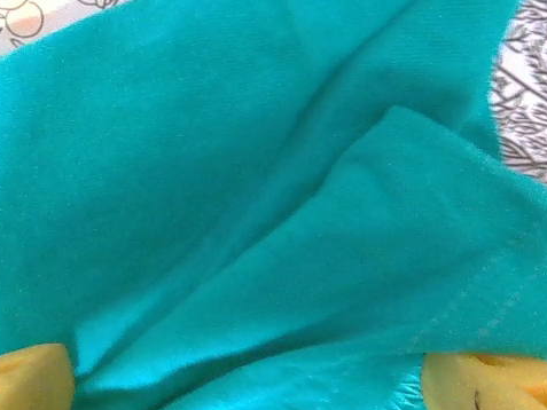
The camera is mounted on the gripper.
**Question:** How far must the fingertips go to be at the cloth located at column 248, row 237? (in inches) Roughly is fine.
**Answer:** about 1 in

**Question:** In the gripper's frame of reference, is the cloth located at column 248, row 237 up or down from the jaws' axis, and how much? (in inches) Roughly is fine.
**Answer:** 1 in up

